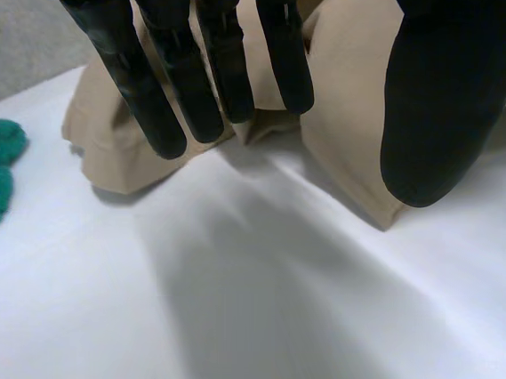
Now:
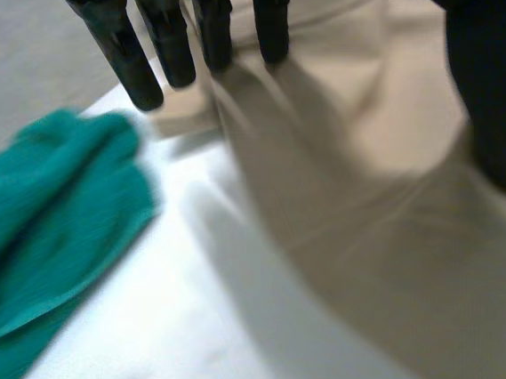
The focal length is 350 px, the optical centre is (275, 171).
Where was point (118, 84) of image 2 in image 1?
[40, 85]
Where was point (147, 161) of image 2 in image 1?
[17, 171]
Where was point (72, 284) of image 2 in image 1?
out of view
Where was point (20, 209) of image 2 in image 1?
out of view
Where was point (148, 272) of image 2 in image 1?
out of view
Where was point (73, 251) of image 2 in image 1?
out of view
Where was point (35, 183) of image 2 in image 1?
out of view
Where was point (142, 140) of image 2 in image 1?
[24, 149]
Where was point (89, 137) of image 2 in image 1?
out of view
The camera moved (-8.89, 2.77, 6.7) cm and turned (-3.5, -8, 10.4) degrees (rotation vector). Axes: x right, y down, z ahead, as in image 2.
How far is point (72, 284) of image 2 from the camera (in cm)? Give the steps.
In image 1: out of view, so can't triangulate
Depth ≈ 20.0 cm
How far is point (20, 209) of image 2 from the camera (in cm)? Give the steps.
In image 1: out of view, so can't triangulate
Depth ≈ 23.3 cm
